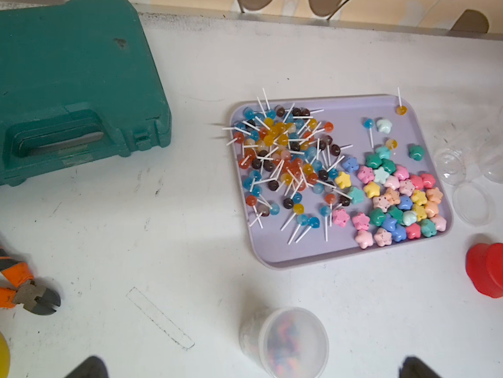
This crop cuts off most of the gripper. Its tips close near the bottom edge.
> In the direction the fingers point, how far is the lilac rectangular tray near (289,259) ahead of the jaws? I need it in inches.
Something like 9.4 inches.
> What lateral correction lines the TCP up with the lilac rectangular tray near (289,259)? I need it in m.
Maybe 0.044 meters to the right.
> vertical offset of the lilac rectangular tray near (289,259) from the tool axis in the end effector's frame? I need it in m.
Shift 0.134 meters down.
